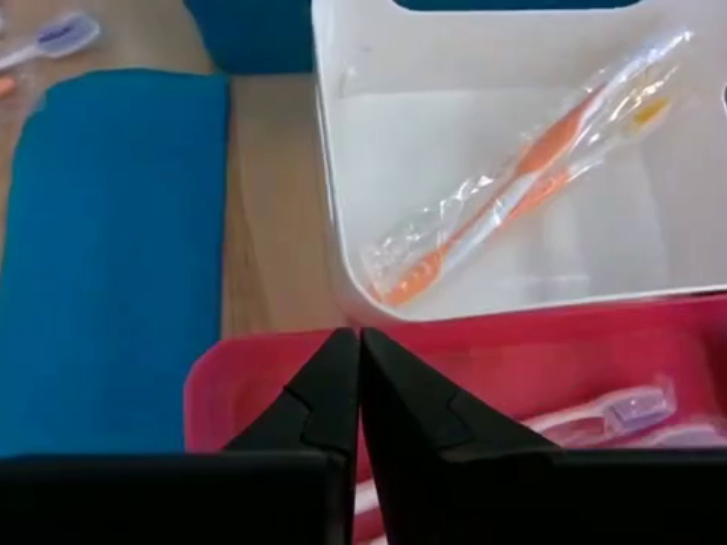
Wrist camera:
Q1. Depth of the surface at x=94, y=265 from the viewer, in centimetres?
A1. Around 21.7cm

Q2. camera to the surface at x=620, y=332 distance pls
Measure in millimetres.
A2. Around 253mm

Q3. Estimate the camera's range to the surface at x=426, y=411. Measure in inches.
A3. Around 2.7in

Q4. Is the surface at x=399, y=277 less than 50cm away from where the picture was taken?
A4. Yep

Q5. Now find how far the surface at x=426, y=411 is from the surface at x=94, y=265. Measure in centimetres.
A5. Around 20.0cm

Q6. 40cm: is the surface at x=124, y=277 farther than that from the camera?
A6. Nope

